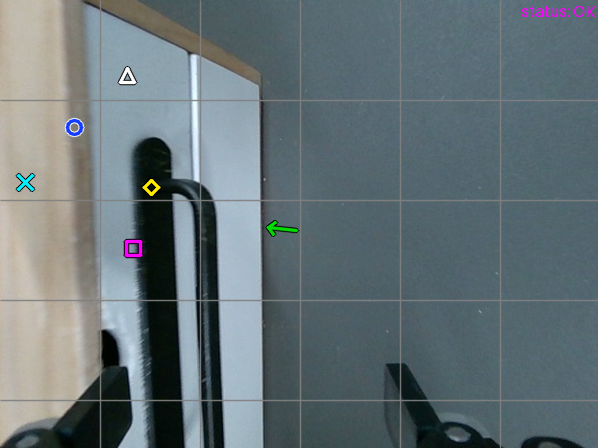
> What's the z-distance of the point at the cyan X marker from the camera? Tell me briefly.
Close to 177 millimeters.
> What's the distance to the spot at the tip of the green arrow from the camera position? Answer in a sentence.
I'd say 375 millimeters.
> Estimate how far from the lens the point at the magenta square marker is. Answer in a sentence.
Its depth is about 209 millimeters.
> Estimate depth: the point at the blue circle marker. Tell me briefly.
Around 172 millimeters.
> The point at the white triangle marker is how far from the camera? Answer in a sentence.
That's 200 millimeters.
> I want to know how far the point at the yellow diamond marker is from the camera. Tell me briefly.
Maybe 213 millimeters.
